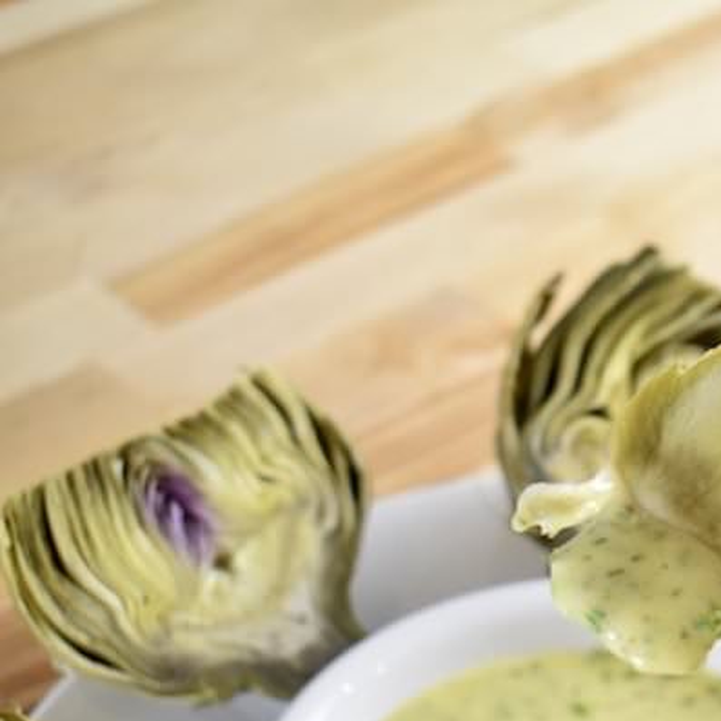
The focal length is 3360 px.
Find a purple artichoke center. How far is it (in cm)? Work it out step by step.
Position in the image: (180, 514)
Edge pixels: (157, 474), (207, 560)
Span in the image = sqrt((207 - 157)^2 + (560 - 474)^2) = 99 px
Physical span ≈ 1.9 cm
Distance from the camera = focal length * physical span / span in the image = 3360 * 1.9 / 99 = 64.5 cm
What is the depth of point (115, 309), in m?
0.78
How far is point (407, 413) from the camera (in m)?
0.74
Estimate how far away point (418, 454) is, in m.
0.73
